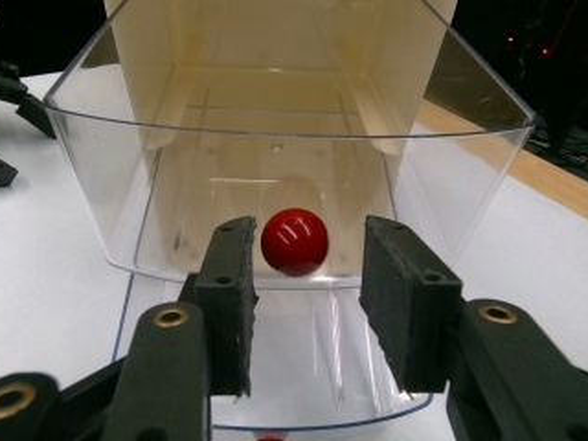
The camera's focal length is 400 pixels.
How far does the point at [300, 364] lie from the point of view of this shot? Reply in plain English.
Somewhere near 0.219 metres.

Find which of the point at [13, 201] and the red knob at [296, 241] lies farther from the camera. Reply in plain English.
the point at [13, 201]

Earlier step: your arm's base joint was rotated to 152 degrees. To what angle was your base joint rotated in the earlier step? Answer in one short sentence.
The base joint was rotated to 152 degrees.

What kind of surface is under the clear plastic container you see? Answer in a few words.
A white, flat surface

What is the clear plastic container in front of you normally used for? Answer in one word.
Storage

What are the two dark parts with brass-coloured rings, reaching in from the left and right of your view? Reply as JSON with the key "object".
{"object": "gripper fingers"}

